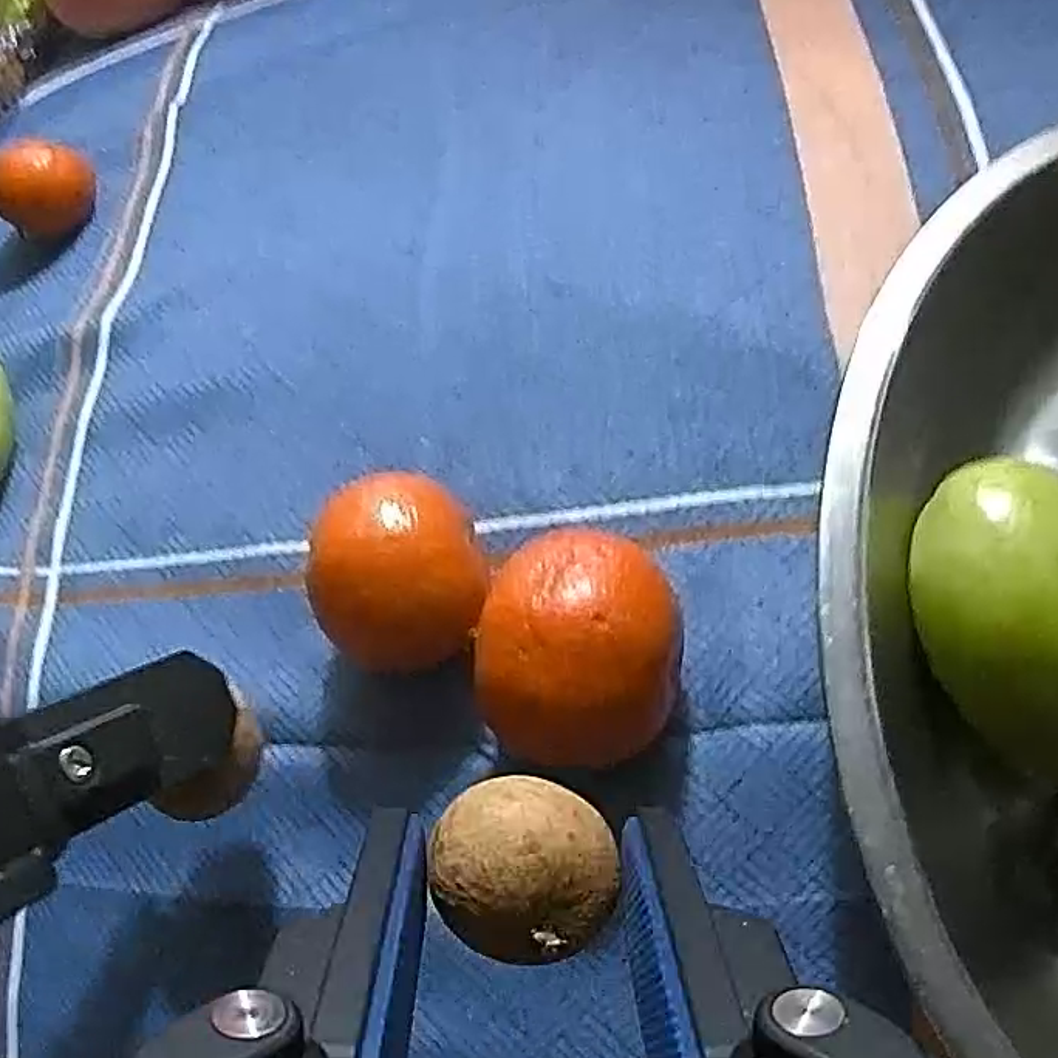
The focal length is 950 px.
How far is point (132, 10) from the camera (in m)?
0.301
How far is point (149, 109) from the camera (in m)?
0.287
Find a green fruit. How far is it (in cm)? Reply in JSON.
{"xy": [1020, 580], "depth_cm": 12.9}
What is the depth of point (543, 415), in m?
0.198
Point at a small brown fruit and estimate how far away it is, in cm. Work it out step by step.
Position in the image: (520, 853)
Endpoints: (522, 777), (522, 964)
Apparent span = 964 − 777 = 187 px
Actual span ≈ 2.5 cm
Depth = focal length × actual span ÷ apparent span = 950 × 2.5 ÷ 187 = 12.7 cm
